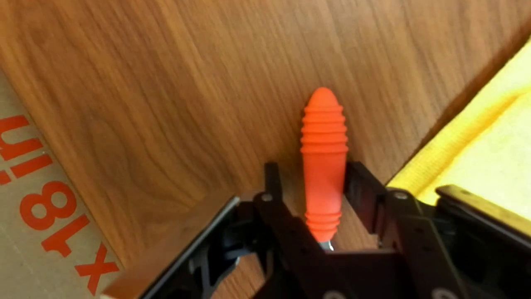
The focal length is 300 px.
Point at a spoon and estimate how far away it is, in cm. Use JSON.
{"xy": [324, 164], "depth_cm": 15.8}
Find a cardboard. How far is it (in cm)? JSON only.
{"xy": [20, 258], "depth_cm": 15.5}
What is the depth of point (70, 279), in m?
0.17
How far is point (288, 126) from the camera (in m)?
0.17
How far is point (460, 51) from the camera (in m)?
0.15
